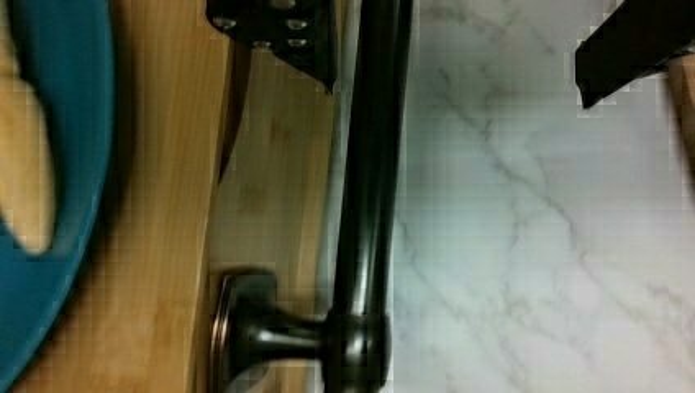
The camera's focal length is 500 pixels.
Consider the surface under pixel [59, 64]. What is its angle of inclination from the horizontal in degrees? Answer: 14
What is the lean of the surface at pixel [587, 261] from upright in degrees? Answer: 90
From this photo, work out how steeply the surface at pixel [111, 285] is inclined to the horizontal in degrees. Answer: 3
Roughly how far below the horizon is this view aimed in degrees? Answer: 73
